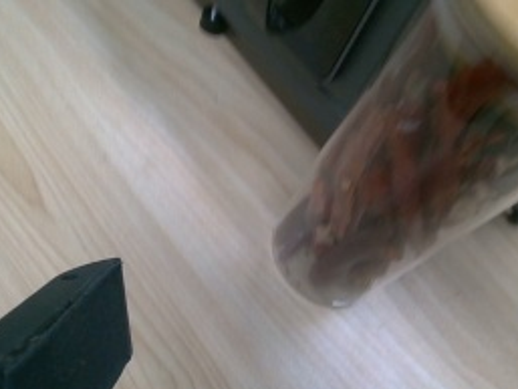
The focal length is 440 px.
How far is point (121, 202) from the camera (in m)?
0.21
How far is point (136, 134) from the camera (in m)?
0.23
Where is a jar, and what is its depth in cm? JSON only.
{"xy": [516, 77], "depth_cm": 9.8}
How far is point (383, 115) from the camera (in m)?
0.14
